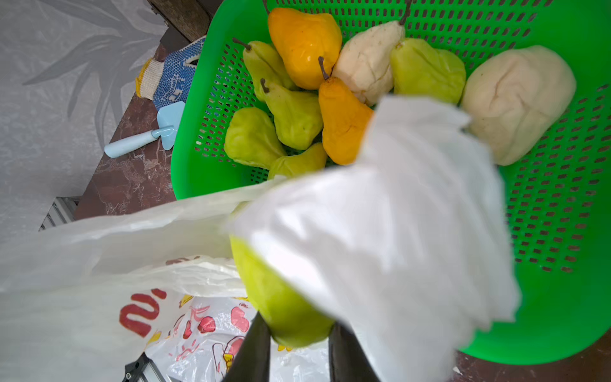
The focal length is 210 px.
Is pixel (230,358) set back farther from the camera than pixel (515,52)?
yes

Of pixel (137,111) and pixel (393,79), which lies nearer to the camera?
pixel (393,79)

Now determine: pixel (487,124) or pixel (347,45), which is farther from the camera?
pixel (347,45)

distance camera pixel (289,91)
23.2 cm

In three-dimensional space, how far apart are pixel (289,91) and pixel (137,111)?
37.2 cm

